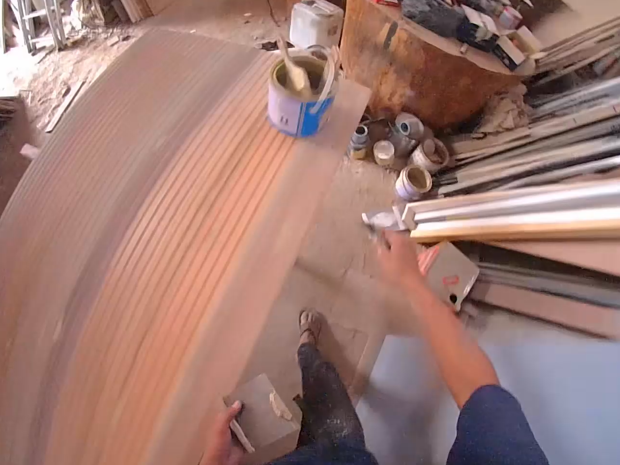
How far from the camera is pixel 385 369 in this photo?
1.117 m

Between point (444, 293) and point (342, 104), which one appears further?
point (444, 293)

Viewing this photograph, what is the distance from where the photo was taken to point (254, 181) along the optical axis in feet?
2.183

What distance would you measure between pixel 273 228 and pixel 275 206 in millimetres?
51

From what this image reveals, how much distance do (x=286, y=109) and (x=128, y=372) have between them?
677 millimetres

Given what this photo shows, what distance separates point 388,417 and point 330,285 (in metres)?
0.677

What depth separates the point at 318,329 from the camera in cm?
121.0

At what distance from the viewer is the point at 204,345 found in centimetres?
54.2

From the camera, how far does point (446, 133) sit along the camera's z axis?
136.3 cm

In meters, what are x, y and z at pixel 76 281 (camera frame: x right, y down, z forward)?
(-0.538, 0.109, 0.527)

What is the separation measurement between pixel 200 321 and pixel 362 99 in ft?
2.329

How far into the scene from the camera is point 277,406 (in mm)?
414

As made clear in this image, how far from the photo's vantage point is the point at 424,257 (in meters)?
1.265

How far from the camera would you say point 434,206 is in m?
1.415

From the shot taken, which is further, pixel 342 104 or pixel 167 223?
pixel 342 104

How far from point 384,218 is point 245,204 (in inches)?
38.14

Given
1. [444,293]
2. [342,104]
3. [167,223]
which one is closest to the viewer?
[167,223]

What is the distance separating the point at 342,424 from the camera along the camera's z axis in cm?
56.8

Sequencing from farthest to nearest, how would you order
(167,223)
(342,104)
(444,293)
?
(444,293) > (342,104) > (167,223)

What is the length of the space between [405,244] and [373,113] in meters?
1.128

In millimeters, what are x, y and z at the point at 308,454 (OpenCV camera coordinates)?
(4, 421, 452)

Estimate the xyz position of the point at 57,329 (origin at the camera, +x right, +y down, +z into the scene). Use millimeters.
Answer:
(-579, 220, 475)
